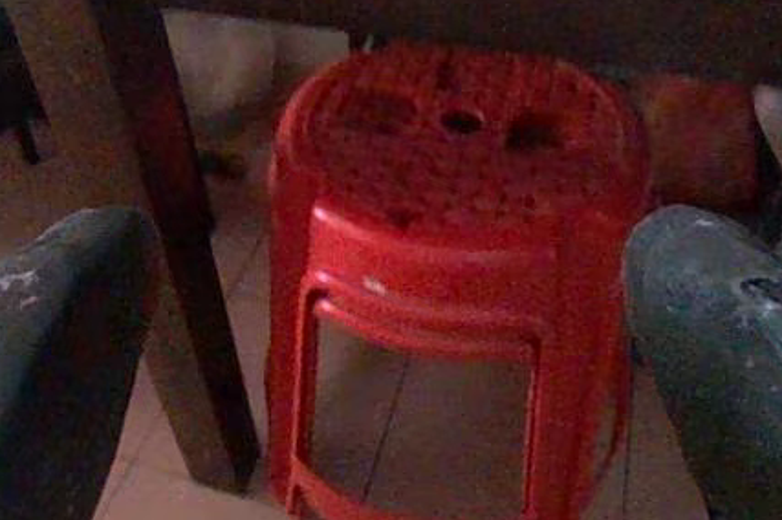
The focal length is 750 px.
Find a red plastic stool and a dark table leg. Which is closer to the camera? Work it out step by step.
Red plastic stool: at (460, 191), depth ≈ 51.5 cm
Dark table leg: at (101, 70), depth ≈ 43.2 cm
Compare the depths: 43.2 < 51.5
Closer to the camera: dark table leg
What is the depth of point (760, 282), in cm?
7.6
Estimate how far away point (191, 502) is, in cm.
81.9
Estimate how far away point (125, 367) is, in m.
0.09
